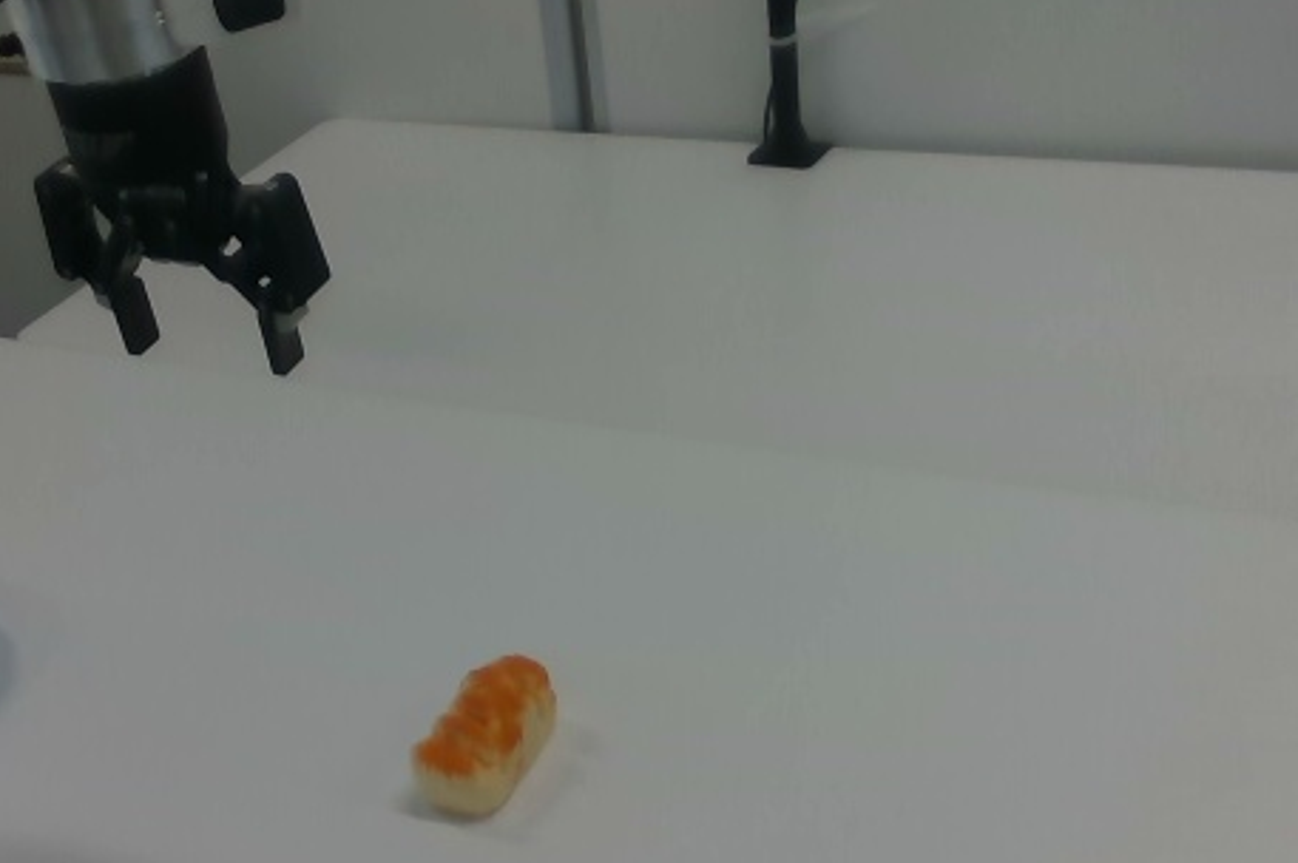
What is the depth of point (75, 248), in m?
0.88
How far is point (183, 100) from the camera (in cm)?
79.0
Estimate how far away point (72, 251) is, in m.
0.88
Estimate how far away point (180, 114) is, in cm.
79.1
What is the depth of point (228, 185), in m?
0.83
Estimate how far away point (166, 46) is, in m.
0.77
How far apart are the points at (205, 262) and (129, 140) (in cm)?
7.4
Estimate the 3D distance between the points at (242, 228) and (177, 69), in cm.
8.8
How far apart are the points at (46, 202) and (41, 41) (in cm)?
12.2
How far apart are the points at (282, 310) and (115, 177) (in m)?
0.10
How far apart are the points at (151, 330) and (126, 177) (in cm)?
13.4
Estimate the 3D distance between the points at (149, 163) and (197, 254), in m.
0.06
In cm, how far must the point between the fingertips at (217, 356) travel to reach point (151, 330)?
4.5
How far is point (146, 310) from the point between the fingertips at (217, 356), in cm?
4.9
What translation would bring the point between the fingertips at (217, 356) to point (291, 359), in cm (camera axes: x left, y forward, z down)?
-4.3, -3.2, 0.4
